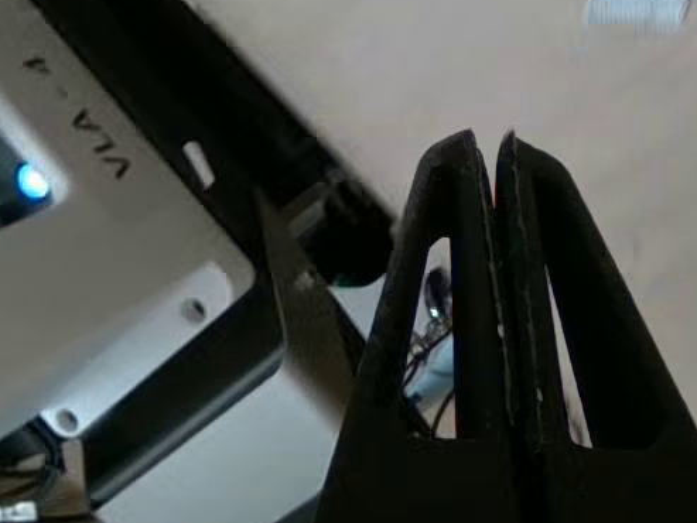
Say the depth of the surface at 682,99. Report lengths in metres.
I'd estimate 0.173 m.

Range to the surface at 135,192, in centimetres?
It's 37.1 cm away.

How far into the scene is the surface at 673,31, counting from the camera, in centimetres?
The camera is 16.9 cm from the surface at 673,31.

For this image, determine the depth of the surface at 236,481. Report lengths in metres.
Its depth is about 0.407 m.

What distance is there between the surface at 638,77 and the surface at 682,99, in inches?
0.4 in

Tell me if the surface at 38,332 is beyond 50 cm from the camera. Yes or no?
No

